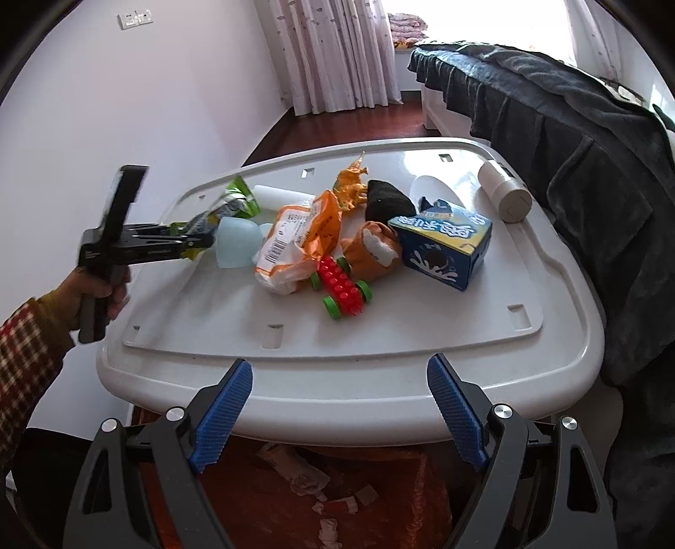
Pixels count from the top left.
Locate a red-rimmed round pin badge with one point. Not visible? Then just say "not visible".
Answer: not visible
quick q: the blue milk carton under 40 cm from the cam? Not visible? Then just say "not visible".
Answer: Yes.
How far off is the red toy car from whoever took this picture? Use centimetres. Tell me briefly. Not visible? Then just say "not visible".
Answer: 21.7 cm or so.
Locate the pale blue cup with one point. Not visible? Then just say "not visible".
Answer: (x=236, y=244)
